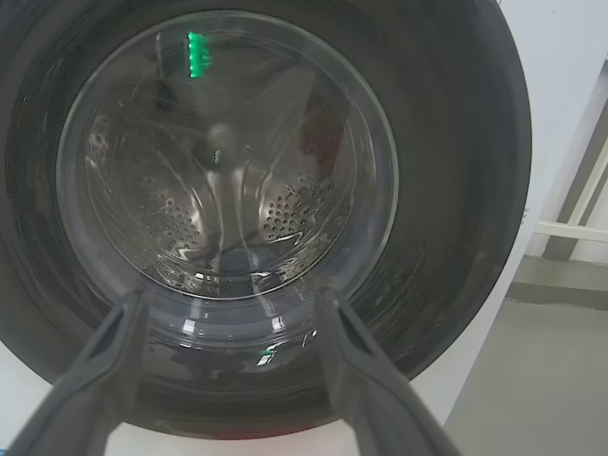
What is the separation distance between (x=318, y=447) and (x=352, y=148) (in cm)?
34.4

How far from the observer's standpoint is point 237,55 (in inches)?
12.39

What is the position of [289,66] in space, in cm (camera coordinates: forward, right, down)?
(32.5, -1.2, -12.6)

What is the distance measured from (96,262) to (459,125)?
0.33 m

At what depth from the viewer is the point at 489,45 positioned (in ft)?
1.00

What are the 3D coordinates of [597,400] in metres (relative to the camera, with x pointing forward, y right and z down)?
(0.978, 0.625, 0.373)

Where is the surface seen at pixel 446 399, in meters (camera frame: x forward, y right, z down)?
(0.491, 0.157, 0.194)

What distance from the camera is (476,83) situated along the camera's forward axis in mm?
319

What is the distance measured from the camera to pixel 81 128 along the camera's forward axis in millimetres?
313

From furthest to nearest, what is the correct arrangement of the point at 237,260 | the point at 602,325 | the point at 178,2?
the point at 602,325
the point at 237,260
the point at 178,2

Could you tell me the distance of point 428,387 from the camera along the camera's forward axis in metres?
0.48

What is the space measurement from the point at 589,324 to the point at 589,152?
1.771 feet

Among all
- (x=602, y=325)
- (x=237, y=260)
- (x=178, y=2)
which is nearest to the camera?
(x=178, y=2)

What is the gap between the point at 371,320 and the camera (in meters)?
0.40

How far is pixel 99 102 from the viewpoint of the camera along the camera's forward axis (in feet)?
1.01

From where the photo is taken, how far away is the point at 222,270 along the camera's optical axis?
418 mm

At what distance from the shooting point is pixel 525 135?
0.33m

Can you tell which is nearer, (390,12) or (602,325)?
(390,12)

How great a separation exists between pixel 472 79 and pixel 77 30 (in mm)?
282

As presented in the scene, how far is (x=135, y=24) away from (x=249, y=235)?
0.695 ft

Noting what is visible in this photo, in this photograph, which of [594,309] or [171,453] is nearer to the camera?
[171,453]

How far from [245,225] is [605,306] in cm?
143.5
